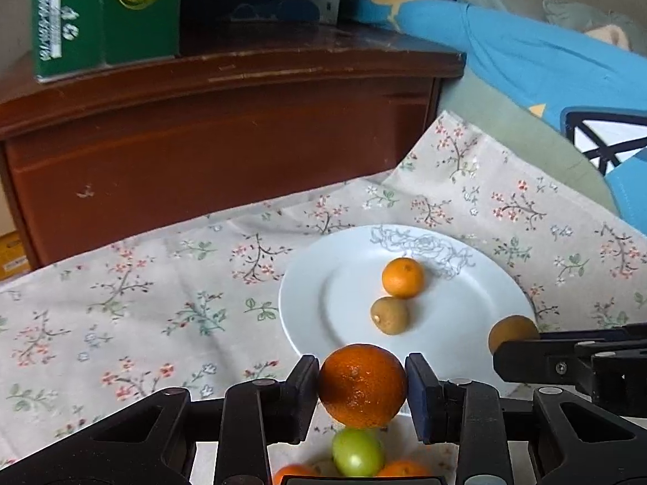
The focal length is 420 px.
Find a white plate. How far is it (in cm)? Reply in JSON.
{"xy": [331, 283], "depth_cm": 33.8}
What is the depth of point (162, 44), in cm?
24.7
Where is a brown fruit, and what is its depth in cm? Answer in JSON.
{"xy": [517, 328], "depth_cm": 18.5}
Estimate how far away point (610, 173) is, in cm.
32.1
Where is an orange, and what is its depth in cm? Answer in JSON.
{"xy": [362, 383], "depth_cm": 13.2}
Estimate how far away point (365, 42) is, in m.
0.38
